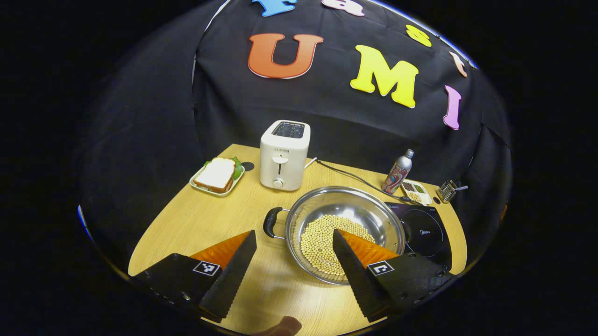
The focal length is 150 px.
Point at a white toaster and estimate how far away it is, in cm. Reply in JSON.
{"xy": [285, 138], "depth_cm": 36.4}
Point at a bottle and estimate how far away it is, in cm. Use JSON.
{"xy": [402, 167], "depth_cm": 39.5}
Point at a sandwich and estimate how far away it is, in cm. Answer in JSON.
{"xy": [223, 169], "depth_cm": 38.9}
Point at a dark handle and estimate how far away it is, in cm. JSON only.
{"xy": [271, 216], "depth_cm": 26.3}
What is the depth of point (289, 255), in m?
0.253
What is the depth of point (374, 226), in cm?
30.9
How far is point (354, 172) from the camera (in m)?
0.548
